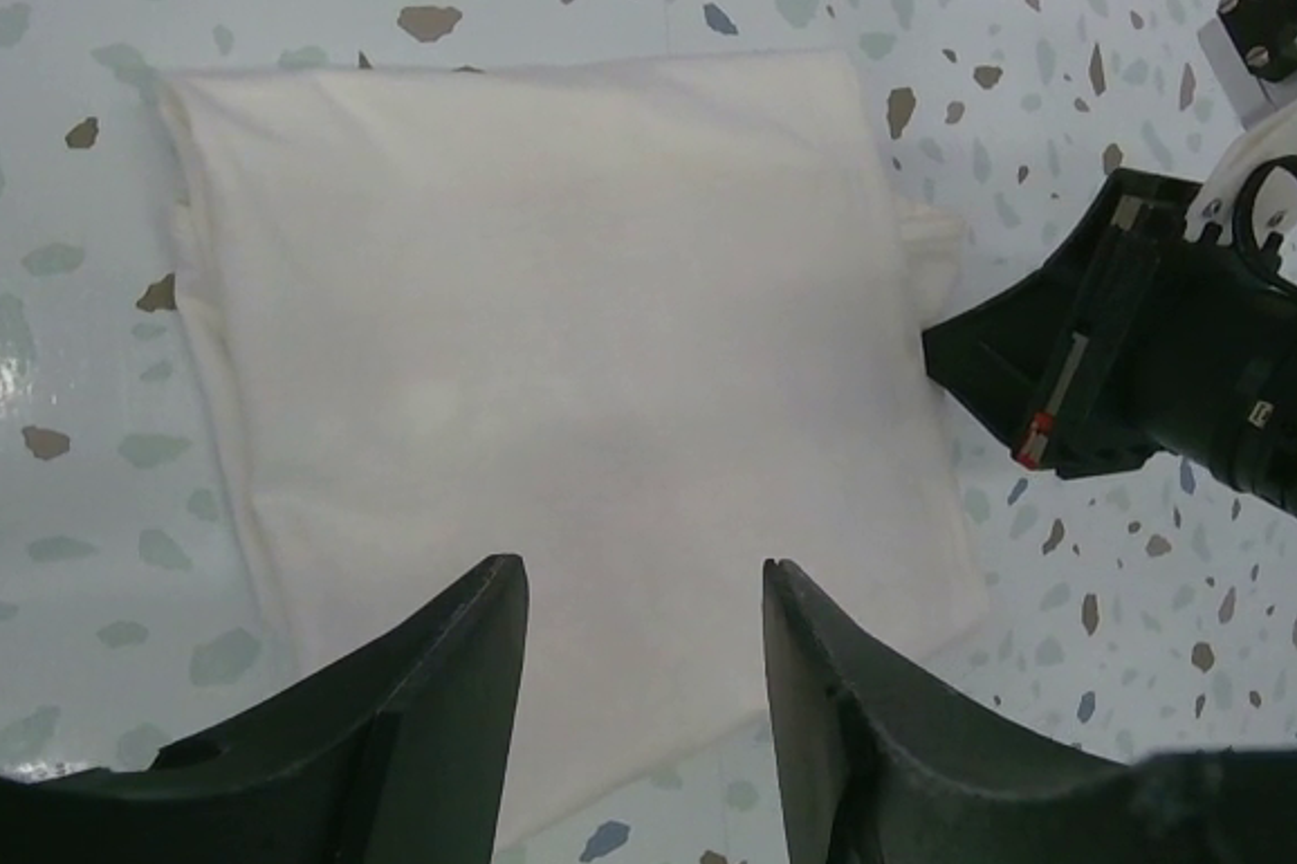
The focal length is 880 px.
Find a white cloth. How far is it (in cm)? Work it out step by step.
Pixel: (568, 319)
Endpoints: (554, 70), (602, 791)
Span in pixels = √((602 - 554)² + (791 - 70)²) = 723 px
Physical span ≈ 25.2 cm
Distance from the camera = focal length · physical span / span in pixels = 880 · 25.2 / 723 = 30.7 cm
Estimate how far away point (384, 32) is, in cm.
27.5
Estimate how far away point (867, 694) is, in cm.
8.6
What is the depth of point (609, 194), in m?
0.311
